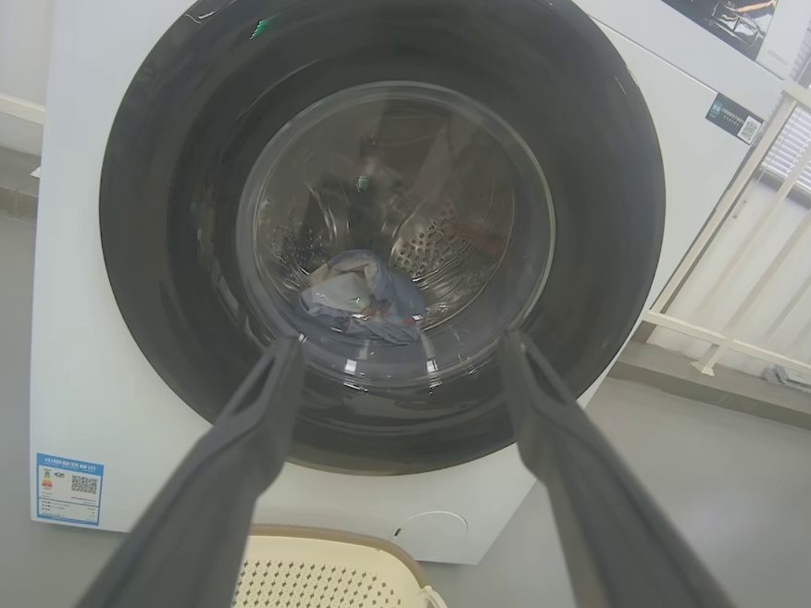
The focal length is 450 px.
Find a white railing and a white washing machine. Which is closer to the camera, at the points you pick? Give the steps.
White railing: at (810, 299), depth ≈ 137.3 cm
White washing machine: at (465, 114), depth ≈ 36.6 cm
Compare the depths: 36.6 < 137.3
Closer to the camera: white washing machine
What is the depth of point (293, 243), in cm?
43.2
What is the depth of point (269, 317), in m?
0.428
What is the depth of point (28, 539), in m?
0.460
